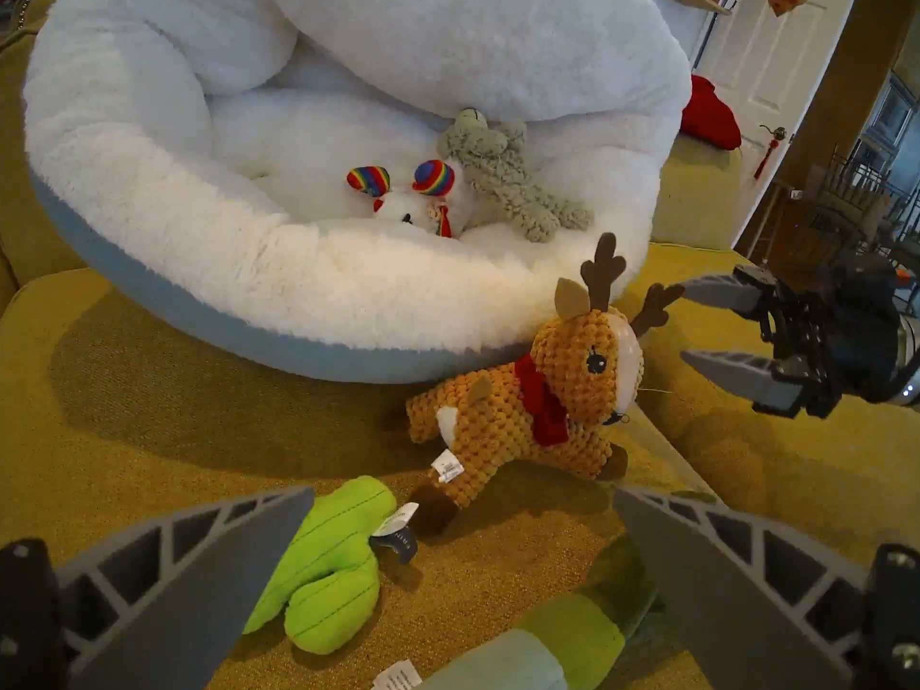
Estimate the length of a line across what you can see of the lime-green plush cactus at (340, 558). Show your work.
True size ≈ 8.8 cm
Endpoints: (295, 645), (381, 482)
Size in pixels = √((381 − 295)² + (645 − 482)²) = 184 px
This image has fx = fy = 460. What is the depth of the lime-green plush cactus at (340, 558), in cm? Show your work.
Distance = focal length × true size / size in pixels = 460 × 8.8 / 184 = 22.0 cm
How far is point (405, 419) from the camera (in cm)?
32.9
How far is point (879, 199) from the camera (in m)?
2.37
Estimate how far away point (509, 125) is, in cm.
36.5
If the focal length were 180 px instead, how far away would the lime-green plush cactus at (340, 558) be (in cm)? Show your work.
Distance = focal length × true size / size in pixels = 180 × 8.8 / 184 = 8.6 cm
